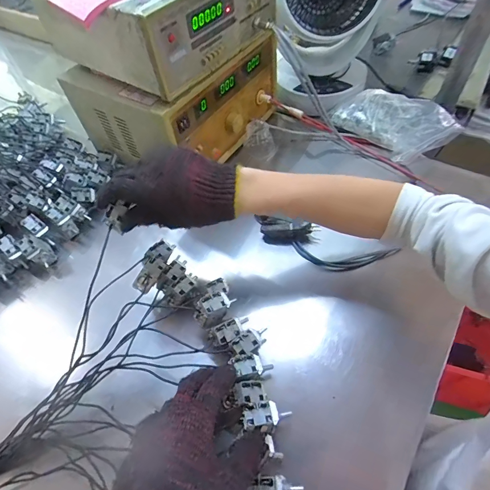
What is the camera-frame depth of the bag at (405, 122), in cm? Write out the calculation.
Opposite edges: (331, 112), (463, 129)
Physical size parallel to the image plane ~ 26.3 cm
Size in pixels = sqrt((463 - 331)**2 + (129 - 112)**2) = 133 px
Focal length ~ 340 px
Depth = focal length * physical size / size in pixels = 340 * 26.3 / 133 = 67.2 cm
